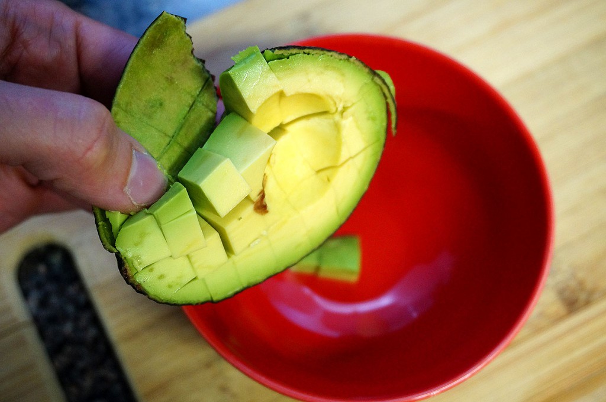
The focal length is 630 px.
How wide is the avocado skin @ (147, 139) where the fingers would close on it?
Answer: My estimate is 2.9 cm.
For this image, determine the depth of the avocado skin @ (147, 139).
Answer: It's roughly 18.2 cm from the lens.
